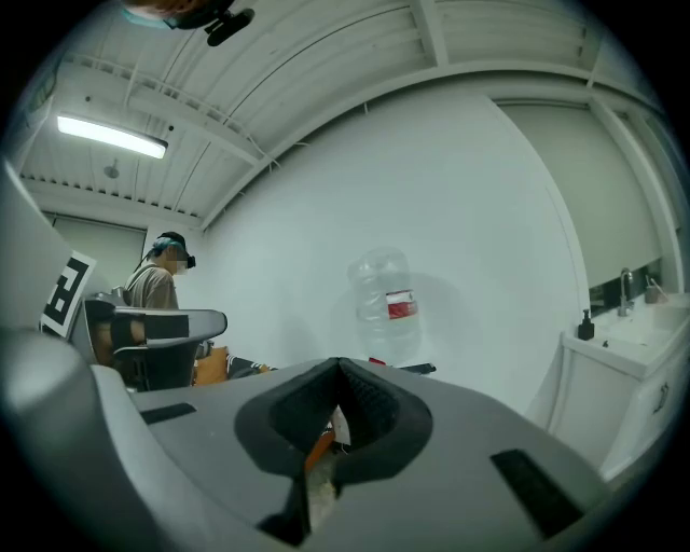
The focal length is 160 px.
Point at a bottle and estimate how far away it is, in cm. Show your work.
Pixel: (390, 307)
Endpoints: (355, 312), (415, 301)
Size in pixels = sqrt((415 - 355)^2 + (312 - 301)^2) = 61 px
Real size: about 24.0 cm
Distance = focal length * real size / size in pixels = 160 * 24.0 / 61 = 63.0 cm
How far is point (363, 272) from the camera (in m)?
0.638
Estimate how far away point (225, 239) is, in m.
1.908
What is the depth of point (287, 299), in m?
1.222
